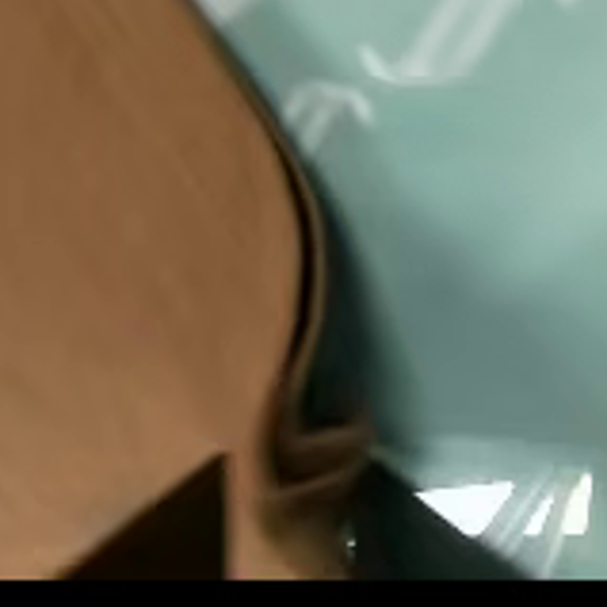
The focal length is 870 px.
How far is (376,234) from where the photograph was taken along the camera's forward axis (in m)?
0.16

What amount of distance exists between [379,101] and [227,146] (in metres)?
0.03

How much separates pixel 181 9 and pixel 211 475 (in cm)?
9.0

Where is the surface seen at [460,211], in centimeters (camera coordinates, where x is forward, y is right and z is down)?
(14.3, 2.5, -1.5)

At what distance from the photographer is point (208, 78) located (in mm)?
155

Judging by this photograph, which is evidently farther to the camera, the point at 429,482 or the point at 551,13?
the point at 429,482

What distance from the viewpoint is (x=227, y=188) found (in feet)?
0.54

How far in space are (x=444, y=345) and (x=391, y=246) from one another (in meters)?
0.02

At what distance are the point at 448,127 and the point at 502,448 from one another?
64mm

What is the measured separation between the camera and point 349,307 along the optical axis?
6.64 inches

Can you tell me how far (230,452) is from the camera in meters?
0.20

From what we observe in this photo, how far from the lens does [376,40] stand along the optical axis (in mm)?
135

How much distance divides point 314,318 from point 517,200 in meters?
0.05

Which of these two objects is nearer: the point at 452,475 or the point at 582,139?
the point at 582,139

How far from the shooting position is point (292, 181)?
6.26 inches

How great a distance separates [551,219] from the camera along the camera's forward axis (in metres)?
0.14

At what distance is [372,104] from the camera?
0.465ft

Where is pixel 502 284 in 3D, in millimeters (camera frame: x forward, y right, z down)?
(146, 33, -3)

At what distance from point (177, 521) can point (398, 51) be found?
0.09 metres

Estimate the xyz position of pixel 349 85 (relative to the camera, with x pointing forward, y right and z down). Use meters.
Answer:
(0.142, 0.007, -0.035)
